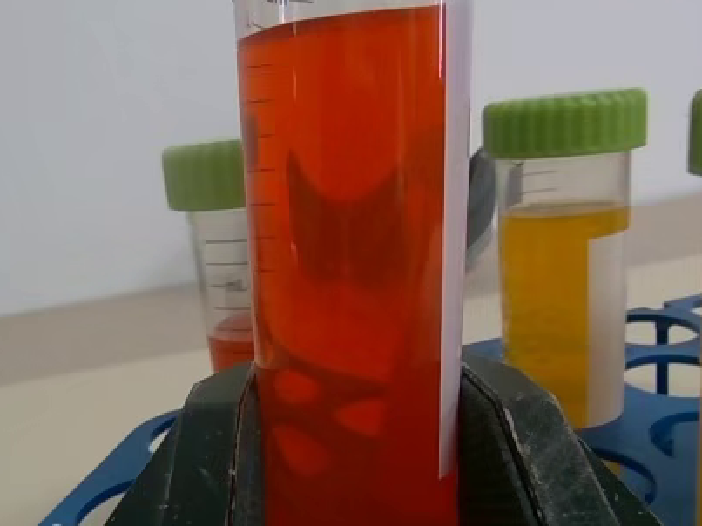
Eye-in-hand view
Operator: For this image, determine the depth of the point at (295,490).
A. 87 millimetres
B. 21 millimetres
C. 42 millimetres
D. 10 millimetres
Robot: A.
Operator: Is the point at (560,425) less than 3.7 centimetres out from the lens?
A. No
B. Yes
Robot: A.
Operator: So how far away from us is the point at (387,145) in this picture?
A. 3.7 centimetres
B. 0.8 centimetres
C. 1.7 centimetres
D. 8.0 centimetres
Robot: D.
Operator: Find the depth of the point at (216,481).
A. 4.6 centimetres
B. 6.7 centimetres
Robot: B.
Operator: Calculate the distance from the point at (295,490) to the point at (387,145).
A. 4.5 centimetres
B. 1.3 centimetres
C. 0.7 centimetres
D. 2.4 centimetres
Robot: A.
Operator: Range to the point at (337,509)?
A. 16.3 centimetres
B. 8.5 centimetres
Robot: B.
